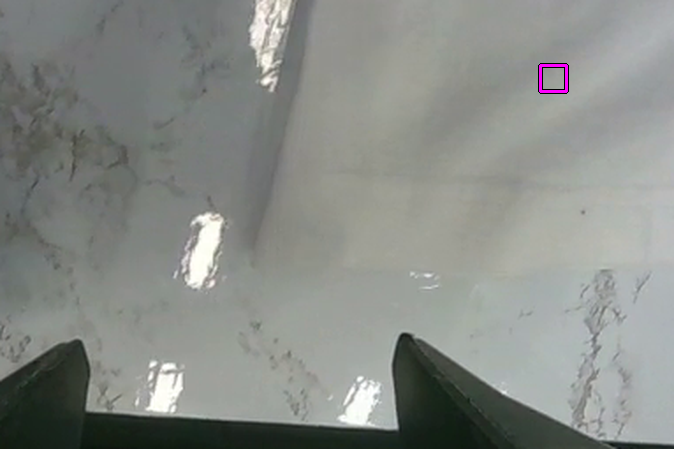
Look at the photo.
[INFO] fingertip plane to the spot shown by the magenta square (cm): 5.8
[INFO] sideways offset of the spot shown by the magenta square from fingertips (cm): 7.5 right
